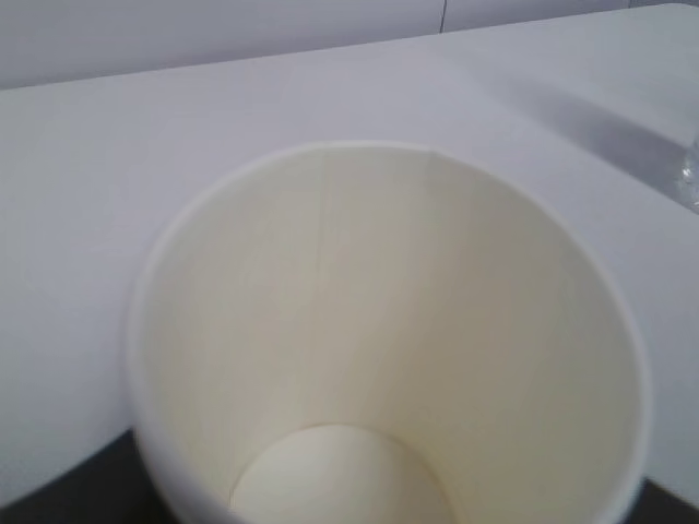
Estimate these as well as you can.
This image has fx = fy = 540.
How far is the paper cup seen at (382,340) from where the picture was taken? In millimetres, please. Close to 134 millimetres.
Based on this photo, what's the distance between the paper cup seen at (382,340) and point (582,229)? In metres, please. Estimated: 0.145 metres.
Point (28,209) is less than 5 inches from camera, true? No
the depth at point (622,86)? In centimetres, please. 39.9 centimetres or so.
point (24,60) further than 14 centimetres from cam Yes
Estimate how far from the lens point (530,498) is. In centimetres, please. 8.9 centimetres, roughly.
